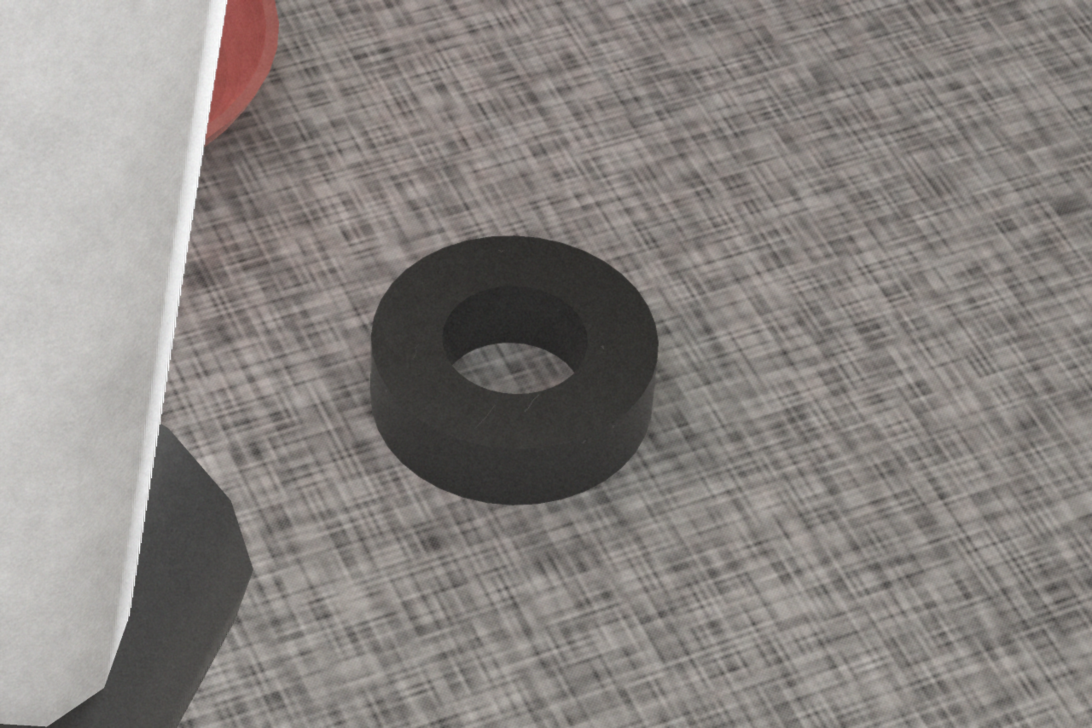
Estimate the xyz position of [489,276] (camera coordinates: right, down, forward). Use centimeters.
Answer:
(-1.3, -2.0, 72.2)

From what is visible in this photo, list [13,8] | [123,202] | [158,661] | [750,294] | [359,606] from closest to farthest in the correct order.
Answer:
[13,8] → [123,202] → [158,661] → [359,606] → [750,294]

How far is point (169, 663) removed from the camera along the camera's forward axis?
53.3 centimetres

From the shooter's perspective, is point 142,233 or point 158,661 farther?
point 158,661

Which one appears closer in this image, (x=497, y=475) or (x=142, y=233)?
(x=142, y=233)

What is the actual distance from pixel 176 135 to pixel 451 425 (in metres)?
0.285

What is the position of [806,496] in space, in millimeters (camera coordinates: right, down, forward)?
(57, 29, 708)

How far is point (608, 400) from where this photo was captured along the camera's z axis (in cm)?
69.9

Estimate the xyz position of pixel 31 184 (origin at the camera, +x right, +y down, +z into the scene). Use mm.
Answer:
(-63, -22, 398)

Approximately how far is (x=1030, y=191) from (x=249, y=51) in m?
0.190

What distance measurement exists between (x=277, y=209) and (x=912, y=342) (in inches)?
5.96

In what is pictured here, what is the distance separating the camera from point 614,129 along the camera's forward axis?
78.2 centimetres

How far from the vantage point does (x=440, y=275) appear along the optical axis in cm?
72.1

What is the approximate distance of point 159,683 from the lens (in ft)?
1.740

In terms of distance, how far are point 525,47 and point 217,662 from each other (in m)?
0.201

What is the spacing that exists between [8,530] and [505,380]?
27.9 cm

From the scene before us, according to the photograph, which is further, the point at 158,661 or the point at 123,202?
the point at 158,661

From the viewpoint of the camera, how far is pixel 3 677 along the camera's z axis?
0.487 m

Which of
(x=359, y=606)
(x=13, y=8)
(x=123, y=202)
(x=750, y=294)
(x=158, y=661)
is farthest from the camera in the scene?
(x=750, y=294)

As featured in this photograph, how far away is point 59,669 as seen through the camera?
0.494 meters

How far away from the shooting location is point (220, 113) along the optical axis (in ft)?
2.491

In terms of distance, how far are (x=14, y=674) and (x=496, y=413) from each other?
222mm

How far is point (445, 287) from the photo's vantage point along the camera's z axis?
71.9cm
